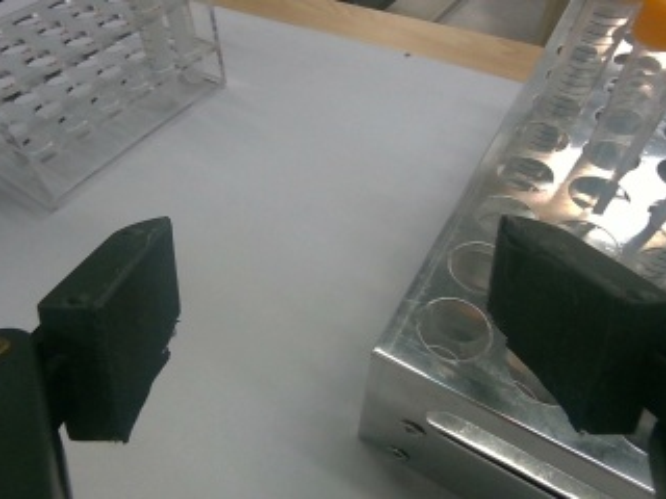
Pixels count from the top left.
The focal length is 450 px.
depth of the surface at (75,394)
It's roughly 6.7 centimetres from the lens.
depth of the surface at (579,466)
It's roughly 10.6 centimetres from the lens.
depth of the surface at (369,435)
It's roughly 16.7 centimetres from the lens.
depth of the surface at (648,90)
It's roughly 13.7 centimetres from the lens.
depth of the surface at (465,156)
It's roughly 28.1 centimetres from the lens.
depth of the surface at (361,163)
It's roughly 27.7 centimetres from the lens.
